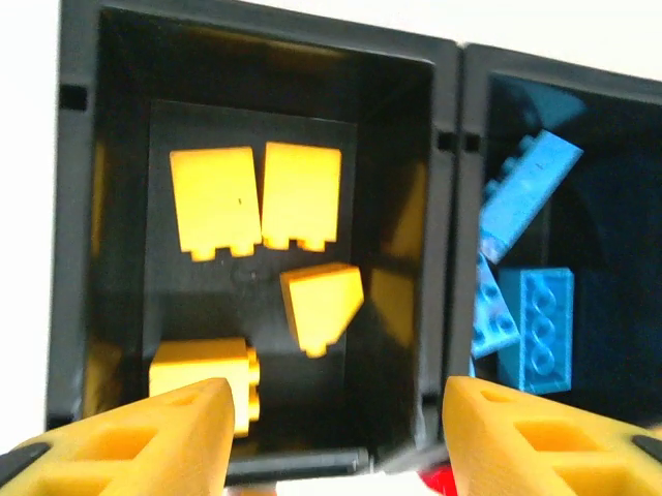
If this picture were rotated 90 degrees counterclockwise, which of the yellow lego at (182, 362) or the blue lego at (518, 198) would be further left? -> The blue lego.
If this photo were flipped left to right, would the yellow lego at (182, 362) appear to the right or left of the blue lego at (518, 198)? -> Right.
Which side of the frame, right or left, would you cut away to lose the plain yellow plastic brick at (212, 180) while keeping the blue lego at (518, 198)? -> Left.
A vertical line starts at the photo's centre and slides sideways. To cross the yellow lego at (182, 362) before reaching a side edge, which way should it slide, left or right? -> Left.
